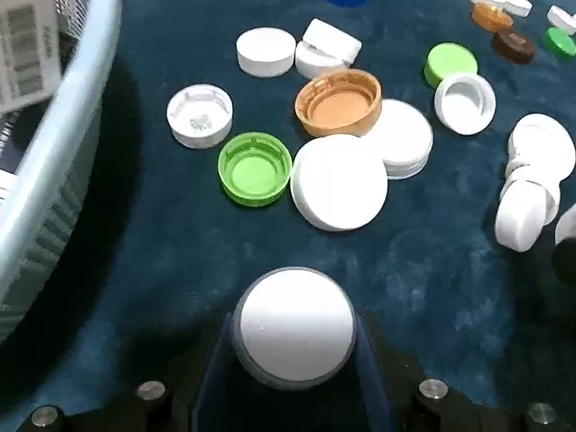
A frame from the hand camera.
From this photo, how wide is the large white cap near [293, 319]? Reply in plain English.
The span of the large white cap near [293, 319] from edge to edge is 3.6 cm.
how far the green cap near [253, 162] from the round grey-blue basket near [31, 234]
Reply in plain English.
Measured in 3D, the distance from the green cap near [253, 162] to the round grey-blue basket near [31, 234] is 9.6 cm.
